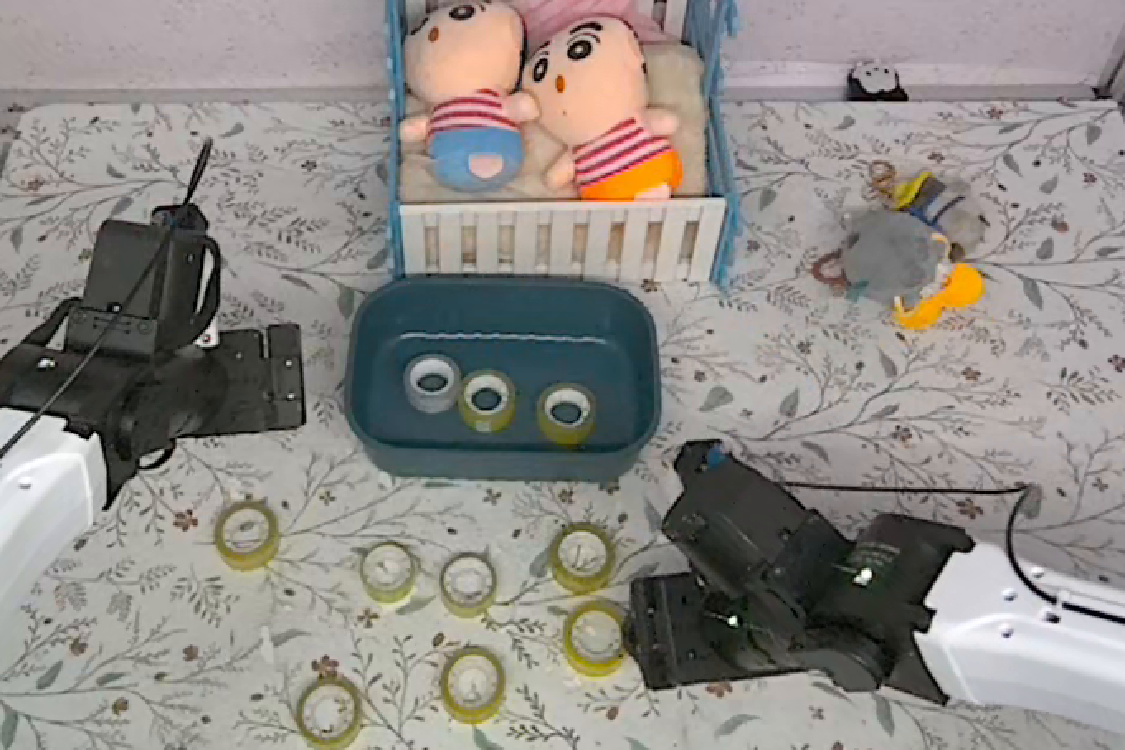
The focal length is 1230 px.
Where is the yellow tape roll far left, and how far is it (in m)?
(246, 534), 0.945 m
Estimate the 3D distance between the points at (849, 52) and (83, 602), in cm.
88.9
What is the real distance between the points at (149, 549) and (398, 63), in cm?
44.6
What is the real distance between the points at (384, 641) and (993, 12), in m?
0.843
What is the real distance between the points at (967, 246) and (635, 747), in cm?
52.7
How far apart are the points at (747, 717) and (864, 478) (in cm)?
21.7
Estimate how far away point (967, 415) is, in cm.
101.1
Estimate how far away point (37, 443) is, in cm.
55.2
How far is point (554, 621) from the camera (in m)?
0.897
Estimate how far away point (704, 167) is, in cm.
110.1
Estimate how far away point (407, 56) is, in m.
1.090
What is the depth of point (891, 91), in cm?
126.4
